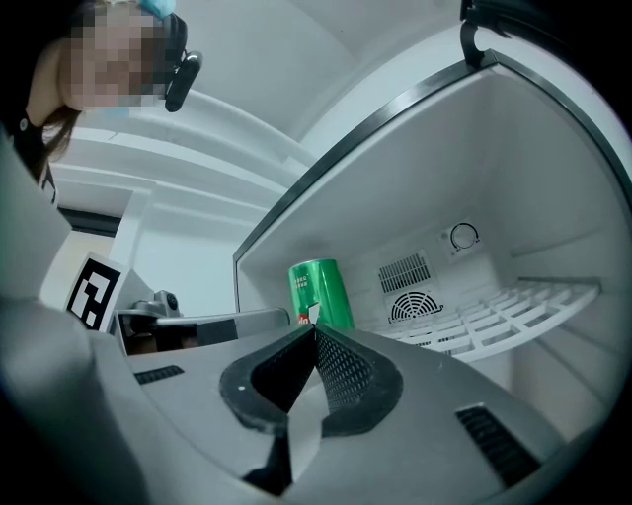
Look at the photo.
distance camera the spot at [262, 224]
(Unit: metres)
About 0.179 metres.
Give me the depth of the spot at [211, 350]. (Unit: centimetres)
5.6 centimetres or so.
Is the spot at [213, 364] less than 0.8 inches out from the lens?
No.
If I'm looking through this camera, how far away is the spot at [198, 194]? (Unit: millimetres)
Its depth is about 806 millimetres.
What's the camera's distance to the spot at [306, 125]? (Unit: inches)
Looks like 44.9 inches.
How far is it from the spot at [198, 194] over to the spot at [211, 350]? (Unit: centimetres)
They're about 112.9 centimetres apart.
